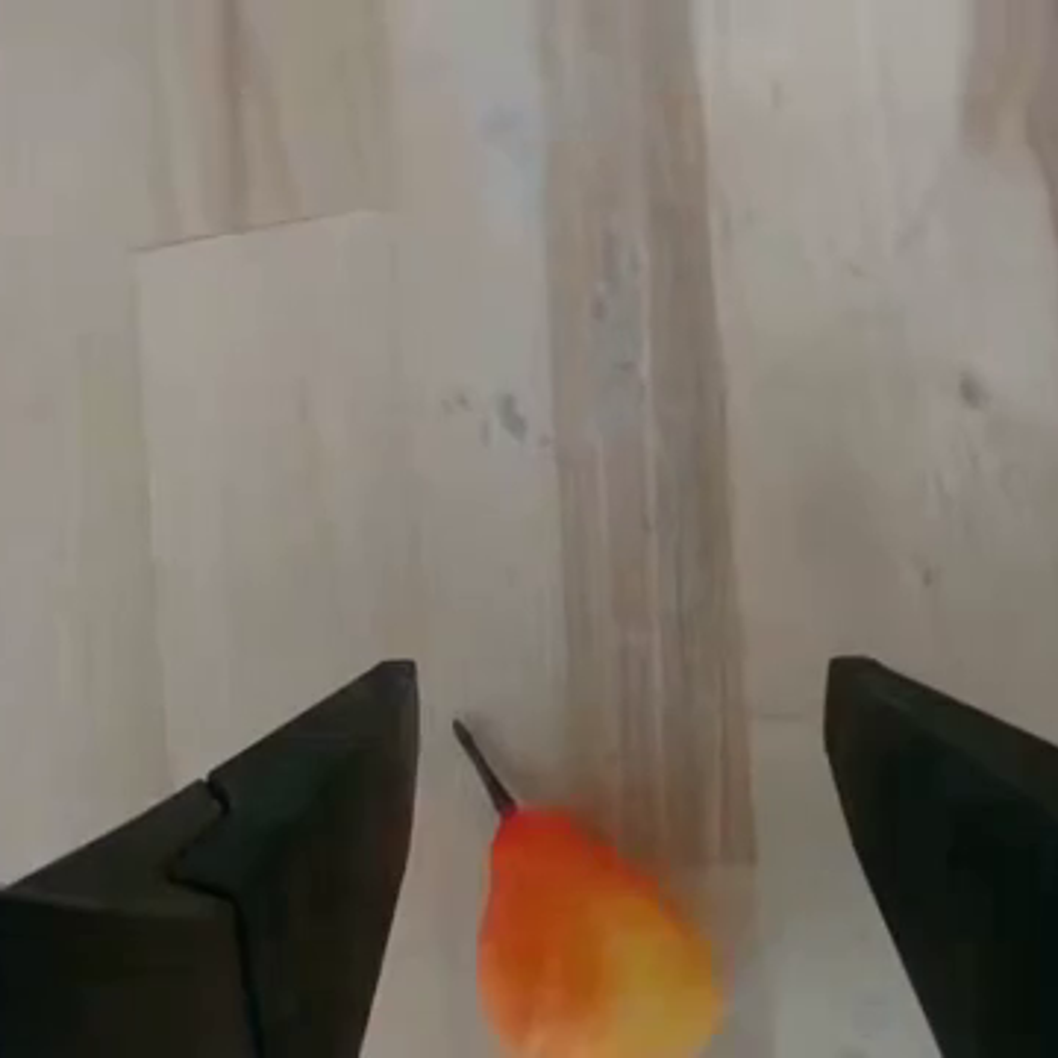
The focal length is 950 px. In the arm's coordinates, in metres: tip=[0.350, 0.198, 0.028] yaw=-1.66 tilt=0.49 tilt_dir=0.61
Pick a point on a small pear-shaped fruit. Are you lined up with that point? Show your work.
Small pear-shaped fruit: at (598, 985)
Where the gripper would land: (663, 673)
Gap right in the image ~ -0.003 m
Gap up in the image ~ -0.034 m
Image right, in the arm's axes = (cos(yaw), sin(yaw)) = (cos(-1.66), sin(-1.66)) = (-0.089, -0.996)
Image up, in the arm's axes = (-sin(yaw), cos(yaw)) = (0.996, -0.089)
Move = gap right * image right + gap up * image up = -0.003 * (-0.089, -0.996) + (-0.034) * (0.996, -0.089) = (-0.034, 0.006) m
New position = tip + move = (0.350, 0.198) + (-0.034, 0.006) = (0.316, 0.204) m
Distance to move = sqrt((-0.034)**2 + 0.006**2) = 0.035 m
Lined up (within 0.02 m)? 0.035 >= 0.02, so no
